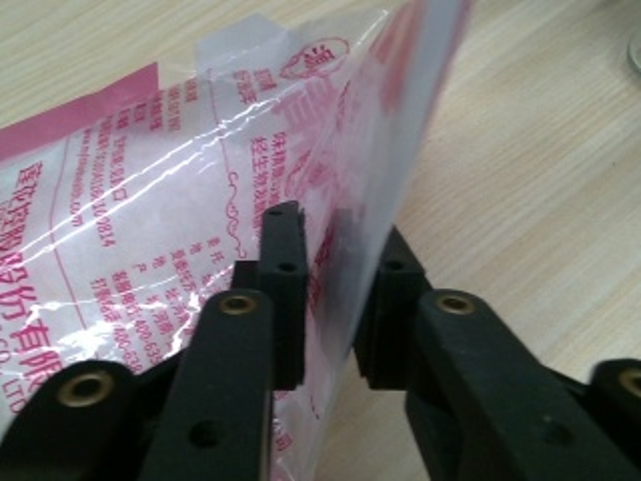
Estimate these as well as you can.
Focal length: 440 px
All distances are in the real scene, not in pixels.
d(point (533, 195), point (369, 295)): 9 cm
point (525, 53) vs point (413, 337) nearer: Point (413, 337)
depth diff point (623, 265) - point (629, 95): -3 cm
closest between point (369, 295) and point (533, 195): Point (369, 295)
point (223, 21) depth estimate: 20 cm
